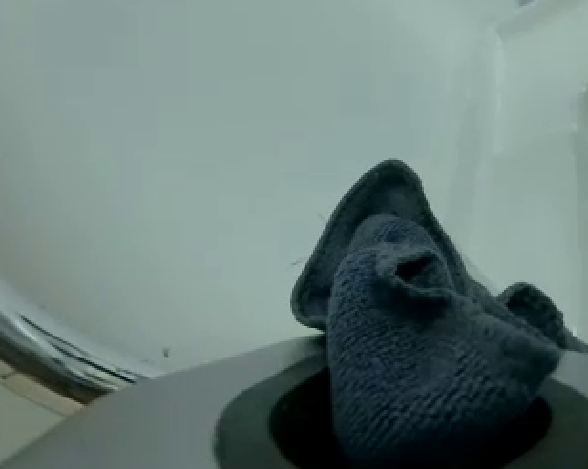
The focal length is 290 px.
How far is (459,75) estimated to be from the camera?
0.854 feet

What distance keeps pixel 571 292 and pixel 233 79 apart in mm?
245

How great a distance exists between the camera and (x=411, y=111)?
22.2 cm

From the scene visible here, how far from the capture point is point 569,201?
134 millimetres

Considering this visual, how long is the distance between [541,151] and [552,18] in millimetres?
246

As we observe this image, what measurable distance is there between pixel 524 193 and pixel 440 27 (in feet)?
0.800

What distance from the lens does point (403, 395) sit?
2.47 inches

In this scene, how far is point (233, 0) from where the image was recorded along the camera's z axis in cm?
16.9

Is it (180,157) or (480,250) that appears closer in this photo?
(180,157)

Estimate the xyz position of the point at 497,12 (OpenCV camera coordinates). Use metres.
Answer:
(0.348, -0.418, 0.340)

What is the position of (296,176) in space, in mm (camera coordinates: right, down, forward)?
(1, -35, 177)

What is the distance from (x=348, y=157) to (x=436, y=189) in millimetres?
87

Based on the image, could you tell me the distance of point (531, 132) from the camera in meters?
0.187

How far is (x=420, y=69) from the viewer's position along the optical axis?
235 millimetres

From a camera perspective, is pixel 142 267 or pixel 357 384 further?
pixel 142 267

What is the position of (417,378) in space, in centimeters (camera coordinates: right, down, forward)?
(2.7, 3.6, 6.3)

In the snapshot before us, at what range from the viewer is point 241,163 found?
0.166 m

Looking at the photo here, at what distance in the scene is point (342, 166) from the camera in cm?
19.0

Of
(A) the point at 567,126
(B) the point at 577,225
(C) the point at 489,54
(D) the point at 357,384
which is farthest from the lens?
(C) the point at 489,54

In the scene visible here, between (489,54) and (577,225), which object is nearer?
(577,225)

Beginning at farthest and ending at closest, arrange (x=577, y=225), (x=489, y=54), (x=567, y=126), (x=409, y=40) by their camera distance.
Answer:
(x=489, y=54)
(x=409, y=40)
(x=567, y=126)
(x=577, y=225)

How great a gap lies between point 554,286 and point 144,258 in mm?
230

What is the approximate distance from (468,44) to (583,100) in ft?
0.629
